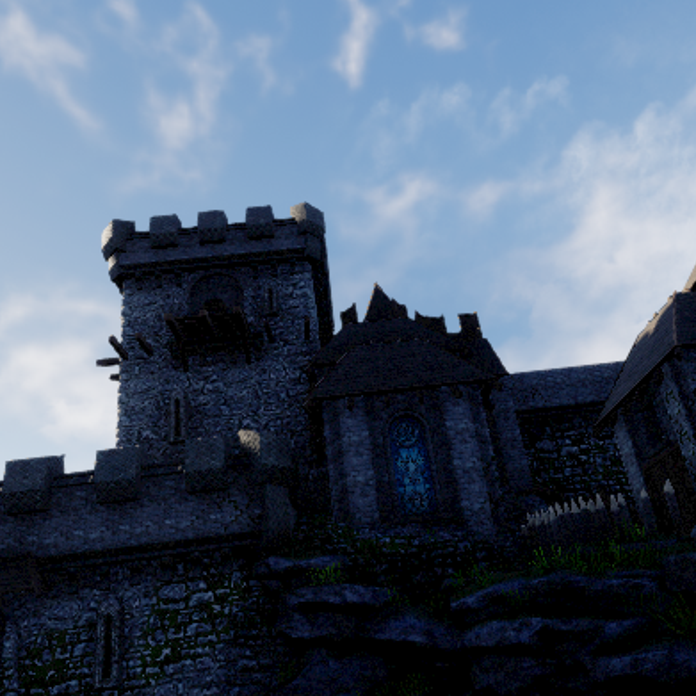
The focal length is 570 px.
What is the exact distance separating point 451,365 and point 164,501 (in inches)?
455

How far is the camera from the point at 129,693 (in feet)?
54.2

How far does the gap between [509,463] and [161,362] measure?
17609 millimetres

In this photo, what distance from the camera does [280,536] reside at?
18552 millimetres

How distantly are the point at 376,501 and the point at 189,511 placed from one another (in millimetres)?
6344

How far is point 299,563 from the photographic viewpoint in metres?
16.9

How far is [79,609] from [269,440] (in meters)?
8.16

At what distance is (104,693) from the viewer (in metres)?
16.6

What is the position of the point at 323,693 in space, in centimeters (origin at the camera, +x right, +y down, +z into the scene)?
(-73, 1012, 1547)

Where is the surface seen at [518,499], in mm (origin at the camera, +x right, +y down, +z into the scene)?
(7748, 6902, 24689)

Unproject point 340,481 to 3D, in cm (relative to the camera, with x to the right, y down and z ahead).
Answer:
(-22, 477, 1959)

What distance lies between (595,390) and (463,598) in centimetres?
2330

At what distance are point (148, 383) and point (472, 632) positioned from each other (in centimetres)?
2013

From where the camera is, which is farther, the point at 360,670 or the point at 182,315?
the point at 182,315

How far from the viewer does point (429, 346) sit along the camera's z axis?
23560 millimetres

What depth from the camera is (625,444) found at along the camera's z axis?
21.9 meters

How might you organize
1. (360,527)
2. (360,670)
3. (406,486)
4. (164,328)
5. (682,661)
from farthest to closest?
(164,328)
(406,486)
(360,527)
(360,670)
(682,661)

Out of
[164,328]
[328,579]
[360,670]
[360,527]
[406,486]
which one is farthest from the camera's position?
[164,328]

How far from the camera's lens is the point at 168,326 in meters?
29.8

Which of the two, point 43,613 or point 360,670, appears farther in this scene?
point 43,613

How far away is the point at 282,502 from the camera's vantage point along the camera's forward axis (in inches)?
754

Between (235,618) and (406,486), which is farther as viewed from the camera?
(406,486)

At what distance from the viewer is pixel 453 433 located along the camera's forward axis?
20146 mm
